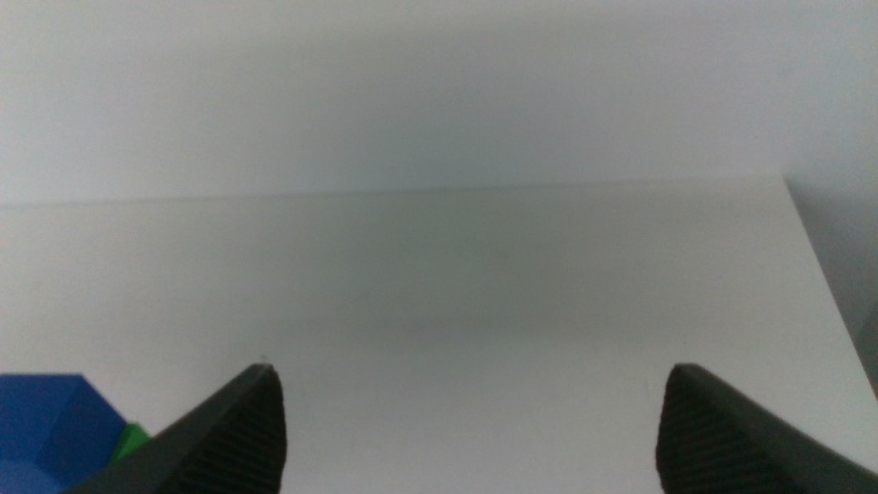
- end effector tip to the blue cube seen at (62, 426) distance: 292 millimetres
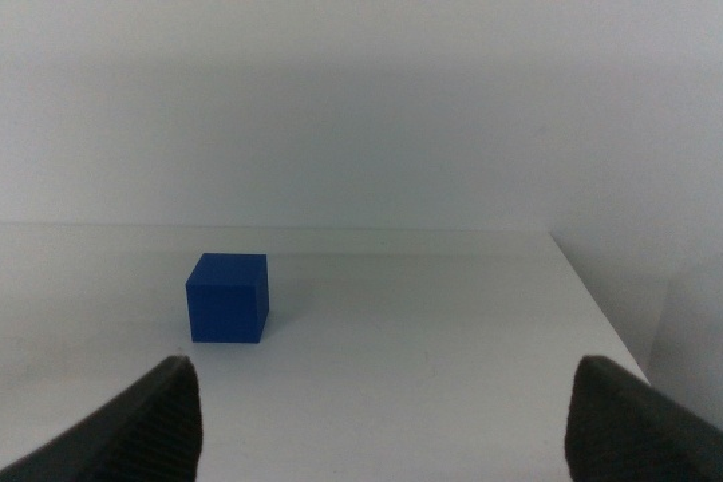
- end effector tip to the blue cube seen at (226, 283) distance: 332 millimetres
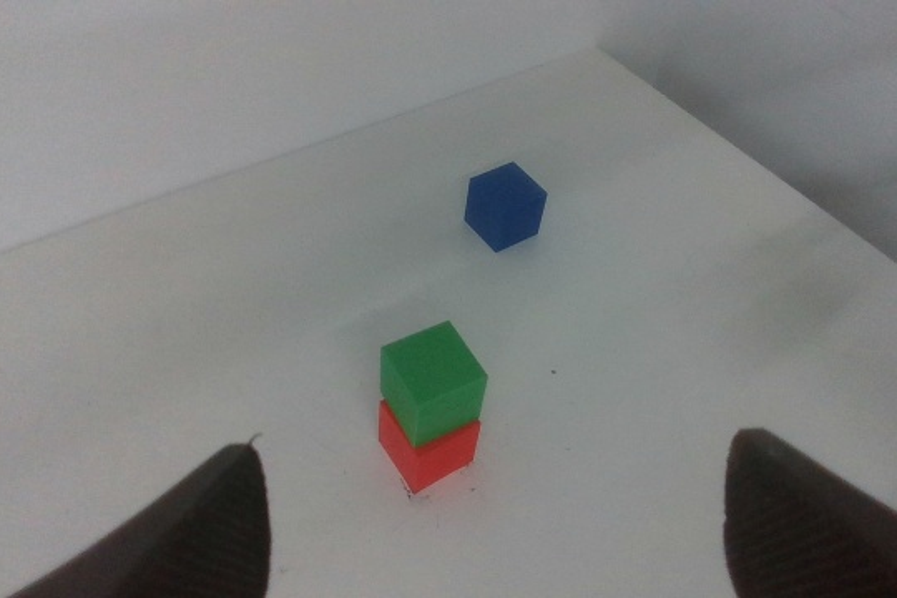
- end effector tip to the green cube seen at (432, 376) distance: 334 millimetres
